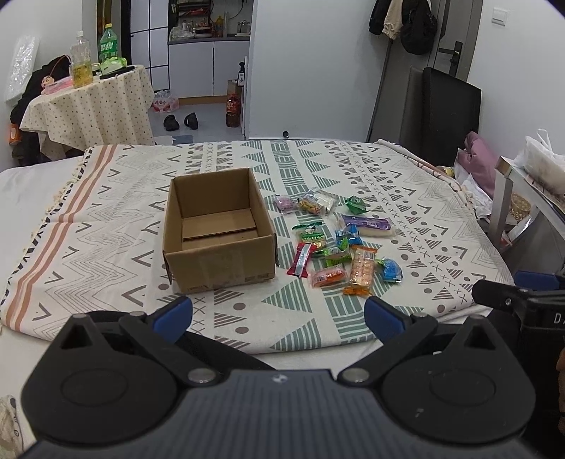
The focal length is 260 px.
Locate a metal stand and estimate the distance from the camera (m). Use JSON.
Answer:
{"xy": [501, 203], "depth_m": 0.490}

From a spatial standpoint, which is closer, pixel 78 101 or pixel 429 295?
pixel 429 295

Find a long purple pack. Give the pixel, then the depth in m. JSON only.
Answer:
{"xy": [369, 226], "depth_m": 0.495}

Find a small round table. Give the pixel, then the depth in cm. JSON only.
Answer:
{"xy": [92, 102], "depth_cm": 65.9}

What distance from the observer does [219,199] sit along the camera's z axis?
494 millimetres

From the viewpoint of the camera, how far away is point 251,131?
1.712 metres

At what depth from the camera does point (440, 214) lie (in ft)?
1.906

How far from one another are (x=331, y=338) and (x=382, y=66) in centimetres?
182.1

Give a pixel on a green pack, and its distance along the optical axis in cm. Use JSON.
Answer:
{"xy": [357, 204], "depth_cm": 55.3}

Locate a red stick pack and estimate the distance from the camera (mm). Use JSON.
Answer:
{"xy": [301, 260], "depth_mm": 423}

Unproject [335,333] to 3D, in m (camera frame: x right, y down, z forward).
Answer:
(0.079, 0.137, 0.343)

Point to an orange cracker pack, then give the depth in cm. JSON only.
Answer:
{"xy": [361, 272], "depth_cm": 40.8}

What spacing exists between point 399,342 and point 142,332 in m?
0.084

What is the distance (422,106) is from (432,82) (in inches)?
4.21

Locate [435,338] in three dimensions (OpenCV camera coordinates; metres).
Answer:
(0.056, 0.037, 0.077)

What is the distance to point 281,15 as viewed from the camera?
3.768 feet

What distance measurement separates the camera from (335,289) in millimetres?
409

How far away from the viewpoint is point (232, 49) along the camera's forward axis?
213.9cm

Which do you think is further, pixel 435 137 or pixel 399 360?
pixel 435 137

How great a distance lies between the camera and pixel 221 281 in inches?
14.40

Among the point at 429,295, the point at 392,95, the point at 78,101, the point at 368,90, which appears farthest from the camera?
the point at 368,90

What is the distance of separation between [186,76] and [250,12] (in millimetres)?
1094

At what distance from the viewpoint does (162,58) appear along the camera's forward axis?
2.378m
